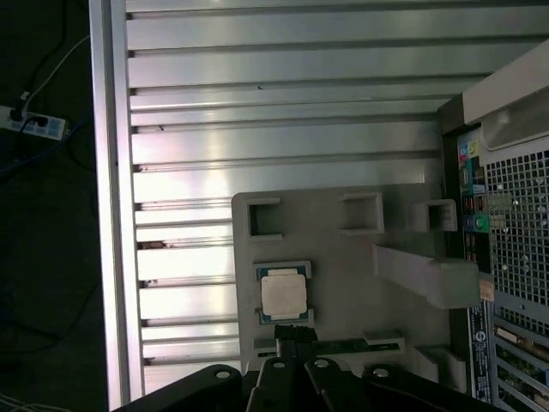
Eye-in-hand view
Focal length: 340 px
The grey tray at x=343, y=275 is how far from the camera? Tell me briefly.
Estimated at 34.4 centimeters.
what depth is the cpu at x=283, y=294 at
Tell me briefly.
32.7 centimeters.
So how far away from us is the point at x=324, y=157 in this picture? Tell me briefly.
Estimated at 35.1 centimeters.
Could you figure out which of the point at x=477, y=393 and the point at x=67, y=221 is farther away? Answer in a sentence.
I think the point at x=67, y=221.
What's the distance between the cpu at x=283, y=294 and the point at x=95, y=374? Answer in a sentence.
I'd say 112.8 centimeters.
